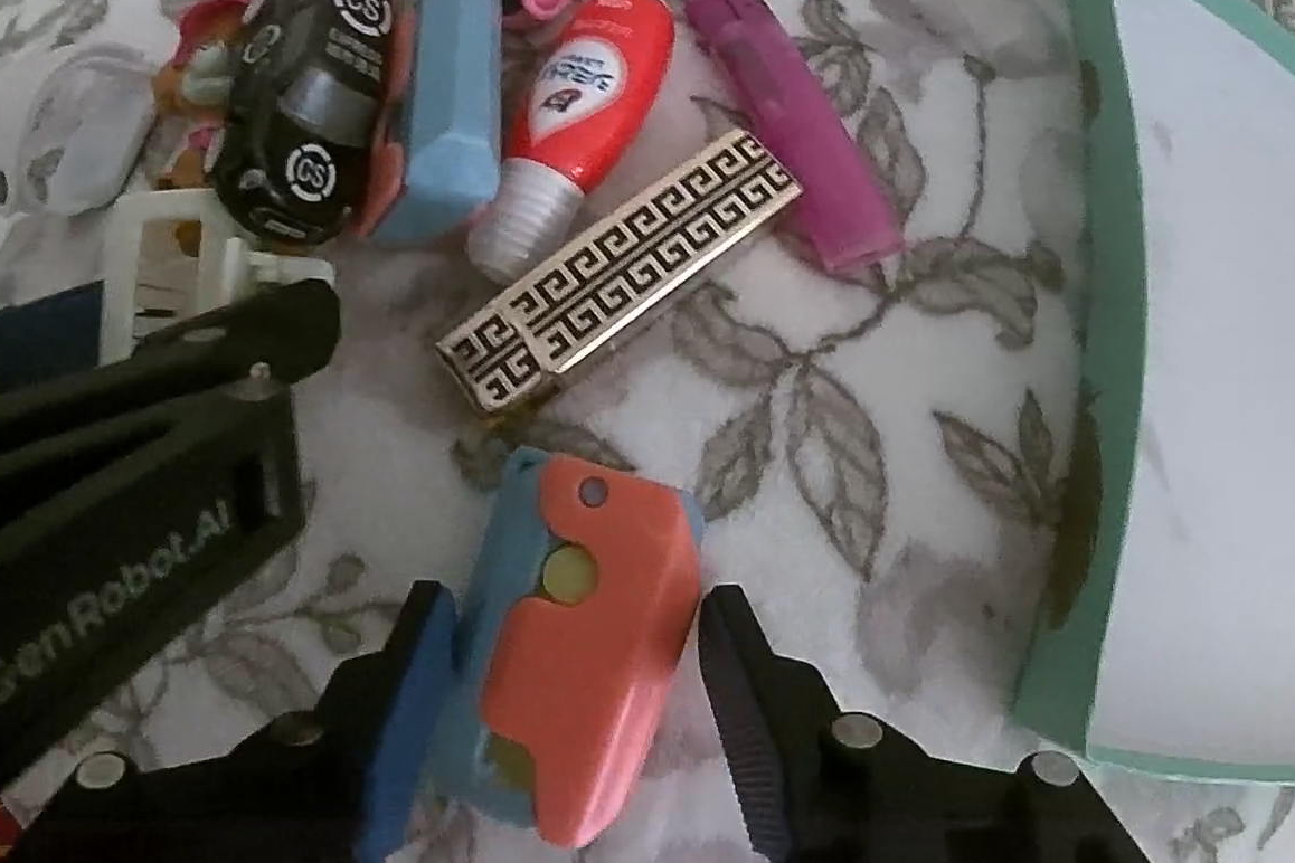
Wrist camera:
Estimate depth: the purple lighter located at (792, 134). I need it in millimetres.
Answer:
138 mm
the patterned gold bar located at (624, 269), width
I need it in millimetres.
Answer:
21 mm
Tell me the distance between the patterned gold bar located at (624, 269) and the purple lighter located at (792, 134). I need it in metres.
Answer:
0.052 m
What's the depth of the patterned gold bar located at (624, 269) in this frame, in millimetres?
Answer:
130 mm
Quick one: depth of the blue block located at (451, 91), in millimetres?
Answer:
119 mm
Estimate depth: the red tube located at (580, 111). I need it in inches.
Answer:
5.2 in
